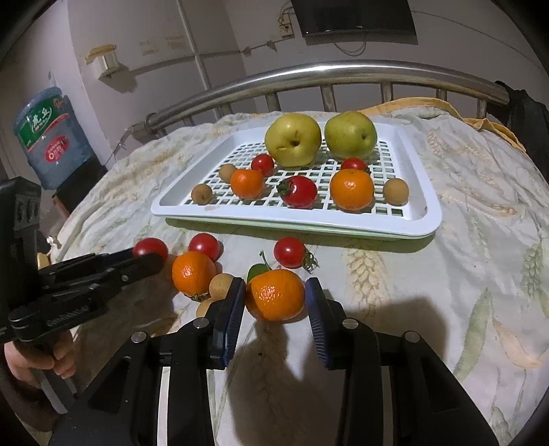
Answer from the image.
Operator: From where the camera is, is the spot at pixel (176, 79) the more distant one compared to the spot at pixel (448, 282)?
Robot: yes
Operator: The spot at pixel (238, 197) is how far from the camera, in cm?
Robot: 24.4
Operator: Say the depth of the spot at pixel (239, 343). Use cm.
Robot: 13.0
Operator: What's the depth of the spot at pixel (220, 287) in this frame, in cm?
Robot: 14.7
